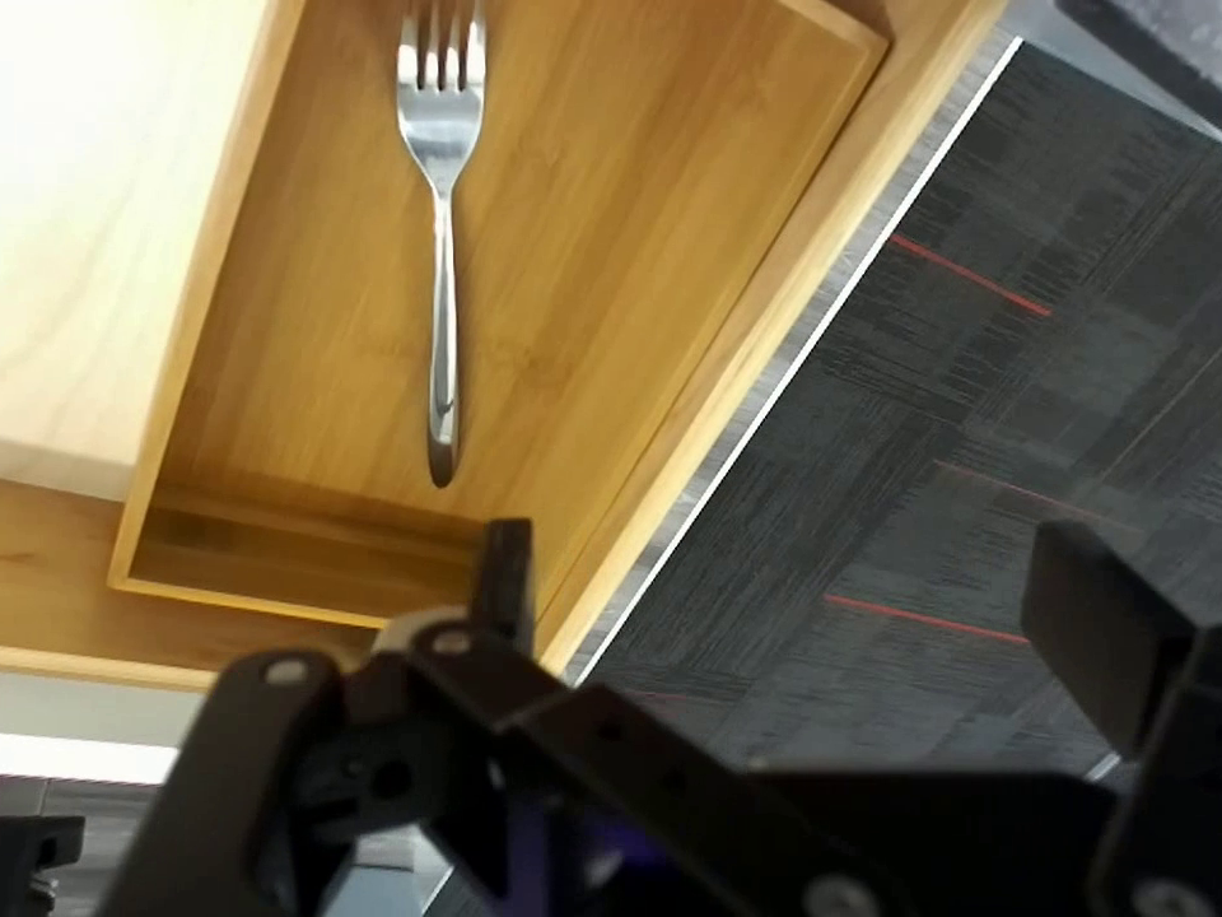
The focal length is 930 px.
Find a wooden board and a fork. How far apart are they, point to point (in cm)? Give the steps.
Wooden board: at (670, 106), depth ≈ 31.9 cm
Fork: at (443, 55), depth ≈ 29.0 cm
Difference across the image ≈ 7.2 cm
Depth difference = 31.9 - 29.0 = 2.9 cm
Straight-line distance = √(difference across the image² + depth difference²) = √(7.2² + 2.9²) = 7.8 cm
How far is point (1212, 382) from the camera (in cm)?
164.2
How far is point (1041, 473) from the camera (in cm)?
166.5
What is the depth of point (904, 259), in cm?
131.6
